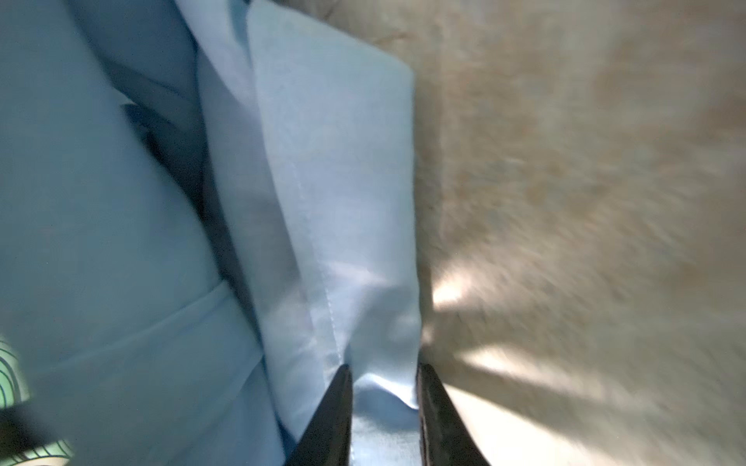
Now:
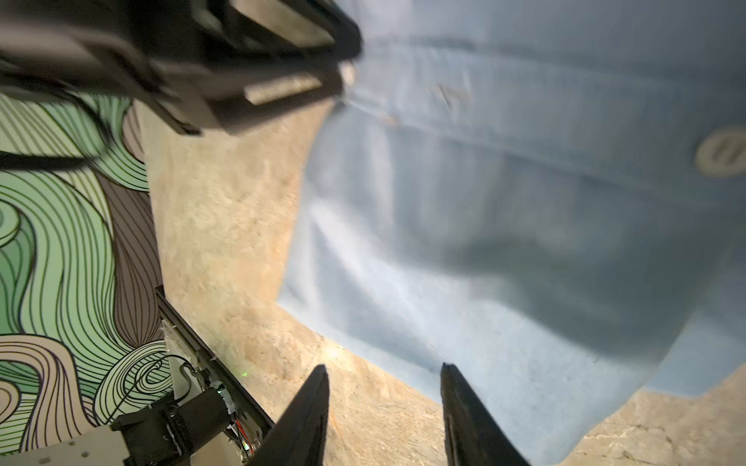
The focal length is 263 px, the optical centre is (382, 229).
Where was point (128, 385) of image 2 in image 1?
out of view
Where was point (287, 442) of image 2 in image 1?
on the gripper
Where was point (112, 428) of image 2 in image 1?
out of view
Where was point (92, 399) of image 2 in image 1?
out of view
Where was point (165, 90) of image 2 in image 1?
out of view
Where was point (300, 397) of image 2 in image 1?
on the gripper
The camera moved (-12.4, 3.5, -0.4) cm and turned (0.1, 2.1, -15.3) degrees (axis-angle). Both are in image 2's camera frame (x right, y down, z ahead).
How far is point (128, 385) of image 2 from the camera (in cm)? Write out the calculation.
In image 1: out of view, so can't triangulate
Depth by eye ≈ 58.8 cm
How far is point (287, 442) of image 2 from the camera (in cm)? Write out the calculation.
In image 1: it moves with the camera, so can't triangulate
Depth by eye ≈ 6.3 cm
